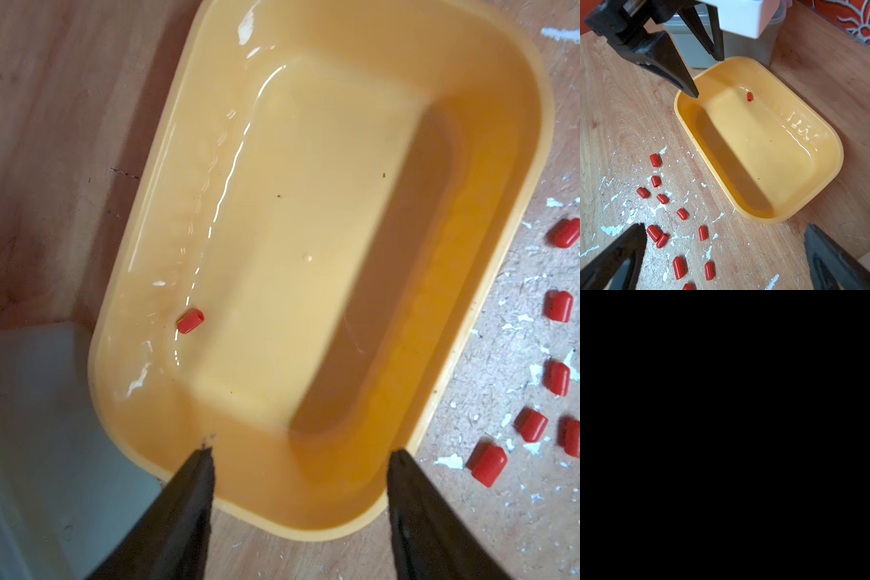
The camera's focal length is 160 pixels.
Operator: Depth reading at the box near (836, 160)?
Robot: It's 0.206 m away.
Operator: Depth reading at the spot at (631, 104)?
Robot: It's 0.368 m away.
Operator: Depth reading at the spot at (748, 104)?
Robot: It's 0.329 m away.
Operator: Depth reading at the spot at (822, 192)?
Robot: It's 0.250 m away.
